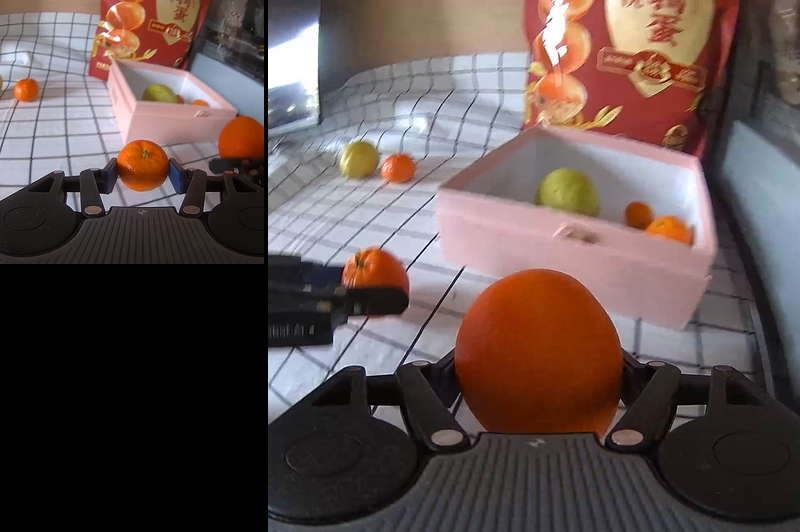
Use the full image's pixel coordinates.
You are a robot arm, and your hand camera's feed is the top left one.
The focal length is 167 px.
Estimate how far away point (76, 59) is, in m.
0.380
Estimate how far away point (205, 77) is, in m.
0.413
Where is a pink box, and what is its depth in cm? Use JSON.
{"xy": [164, 126], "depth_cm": 22.5}
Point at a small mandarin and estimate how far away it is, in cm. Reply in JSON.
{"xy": [143, 165], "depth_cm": 12.7}
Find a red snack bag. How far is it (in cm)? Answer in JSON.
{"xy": [153, 23], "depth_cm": 33.3}
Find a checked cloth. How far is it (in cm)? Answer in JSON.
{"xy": [30, 130], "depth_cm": 19.7}
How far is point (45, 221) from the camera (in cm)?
4.7
